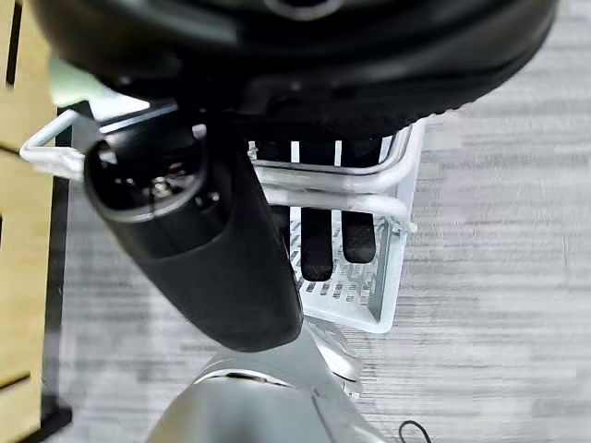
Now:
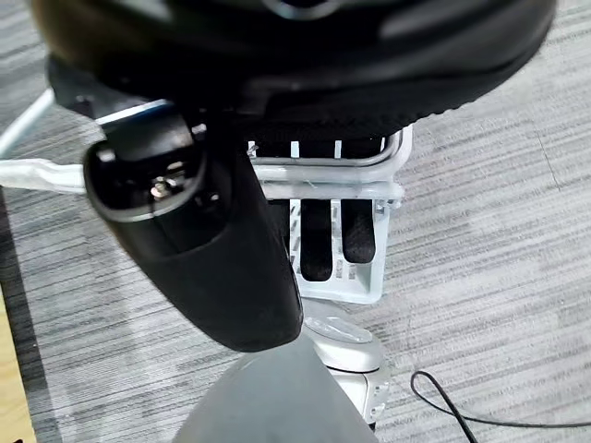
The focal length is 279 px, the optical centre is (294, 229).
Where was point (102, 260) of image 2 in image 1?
hidden
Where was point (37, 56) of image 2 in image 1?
hidden
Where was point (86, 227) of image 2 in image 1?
hidden
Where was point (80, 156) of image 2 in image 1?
hidden
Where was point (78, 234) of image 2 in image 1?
hidden
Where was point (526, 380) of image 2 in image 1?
out of view
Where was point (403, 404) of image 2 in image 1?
out of view
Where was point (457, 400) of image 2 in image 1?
out of view
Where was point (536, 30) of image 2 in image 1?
on the gripper
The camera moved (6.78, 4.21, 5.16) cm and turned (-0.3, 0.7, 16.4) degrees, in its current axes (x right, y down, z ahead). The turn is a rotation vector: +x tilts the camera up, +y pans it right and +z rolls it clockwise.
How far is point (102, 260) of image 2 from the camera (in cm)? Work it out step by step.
Same point in image 1: hidden, so can't triangulate
Depth by eye ≈ 60.7 cm
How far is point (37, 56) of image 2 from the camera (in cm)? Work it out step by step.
Same point in image 1: hidden, so can't triangulate
Depth by eye ≈ 65.4 cm
